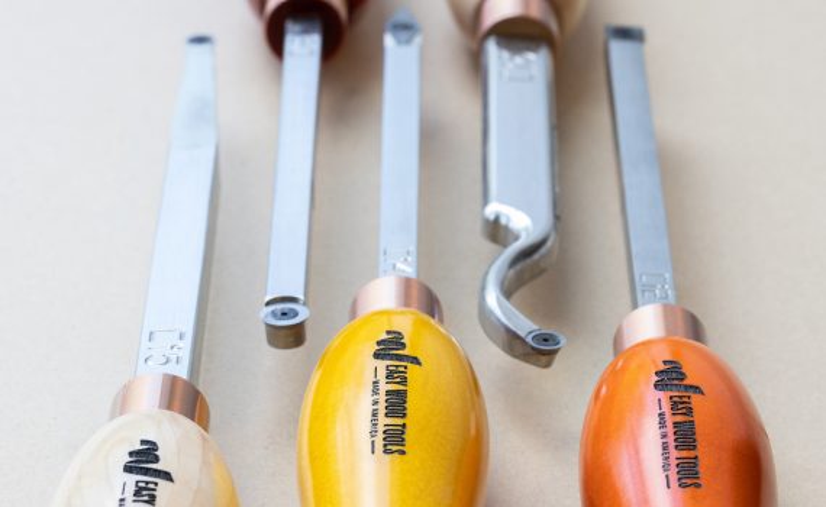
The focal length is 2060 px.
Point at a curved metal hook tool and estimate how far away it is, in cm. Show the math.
Location: (518, 190)
Endpoints: (518, 39), (518, 358)
Size in pixels = 358 - 39 = 319 px
Actual size: about 7.8 cm
Distance = focal length * actual size / size in pixels = 2060 * 7.8 / 319 = 50.4 cm
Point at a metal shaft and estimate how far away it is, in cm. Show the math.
Location: (183, 228)
Endpoints: (168, 373), (203, 36)
Size in pixels = sqrt((203 - 168)^2 + (373 - 36)^2) = 339 px
Actual size: about 7.9 cm
Distance = focal length * actual size / size in pixels = 2060 * 7.9 / 339 = 48.0 cm
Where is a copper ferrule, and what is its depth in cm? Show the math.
Location: (163, 397)
Endpoints: (118, 393), (206, 403)
Size in pixels = sqrt((206 - 118)^2 + (403 - 393)^2) = 89 px
Actual size: about 1.9 cm
Distance = focal length * actual size / size in pixels = 2060 * 1.9 / 89 = 44.0 cm
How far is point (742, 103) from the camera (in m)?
0.55
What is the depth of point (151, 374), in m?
0.45
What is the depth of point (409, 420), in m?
0.43
